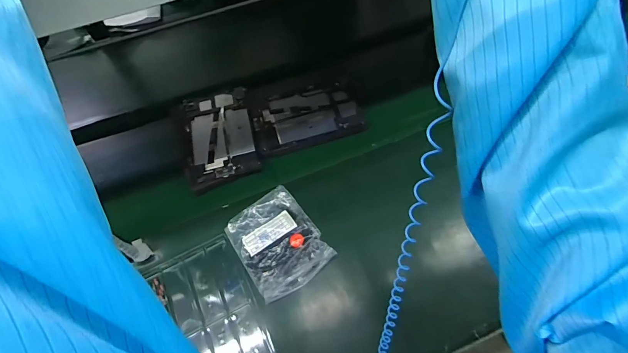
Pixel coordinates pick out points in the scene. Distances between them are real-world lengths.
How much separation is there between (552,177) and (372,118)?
512 mm

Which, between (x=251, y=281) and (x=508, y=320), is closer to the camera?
(x=508, y=320)

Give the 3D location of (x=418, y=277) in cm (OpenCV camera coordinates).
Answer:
(17.0, 16.5, 49.9)

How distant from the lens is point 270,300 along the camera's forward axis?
514 millimetres

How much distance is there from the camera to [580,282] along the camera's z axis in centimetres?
15.2

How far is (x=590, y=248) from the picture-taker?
0.152m

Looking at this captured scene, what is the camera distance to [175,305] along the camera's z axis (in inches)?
21.30

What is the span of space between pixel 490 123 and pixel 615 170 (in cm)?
6.3

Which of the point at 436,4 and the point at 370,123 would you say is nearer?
the point at 436,4

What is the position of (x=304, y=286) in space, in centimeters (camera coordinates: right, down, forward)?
(-1.8, 19.0, 52.8)

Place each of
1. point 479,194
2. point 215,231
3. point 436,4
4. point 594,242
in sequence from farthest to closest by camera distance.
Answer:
point 215,231 → point 479,194 → point 436,4 → point 594,242

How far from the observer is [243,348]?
489 millimetres

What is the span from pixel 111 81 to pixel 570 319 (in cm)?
117.2

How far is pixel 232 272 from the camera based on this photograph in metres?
0.550

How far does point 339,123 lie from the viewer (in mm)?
681

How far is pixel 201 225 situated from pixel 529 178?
56.8cm

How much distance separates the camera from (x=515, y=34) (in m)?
0.153

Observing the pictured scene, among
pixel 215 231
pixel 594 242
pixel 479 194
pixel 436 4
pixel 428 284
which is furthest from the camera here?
pixel 215 231

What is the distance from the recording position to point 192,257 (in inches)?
22.56

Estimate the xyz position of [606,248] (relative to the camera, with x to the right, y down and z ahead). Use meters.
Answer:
(0.141, 0.034, 0.147)
